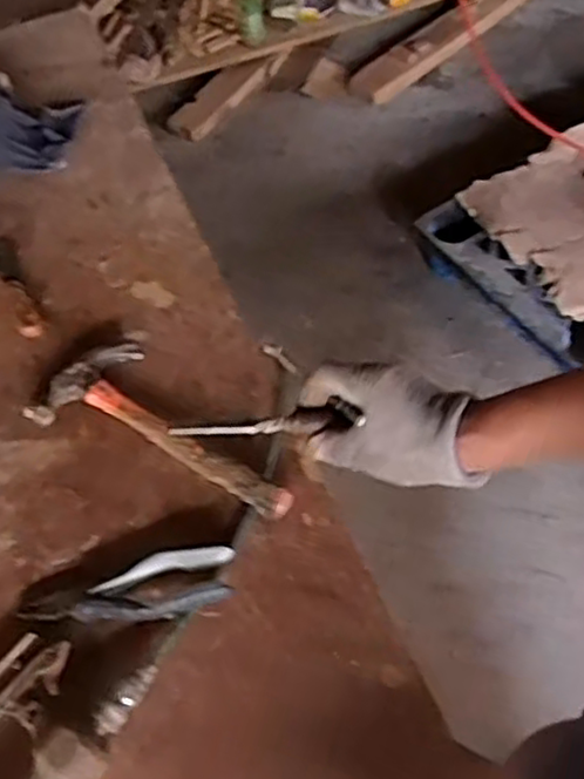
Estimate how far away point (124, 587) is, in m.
0.72
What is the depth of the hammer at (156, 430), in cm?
83.4
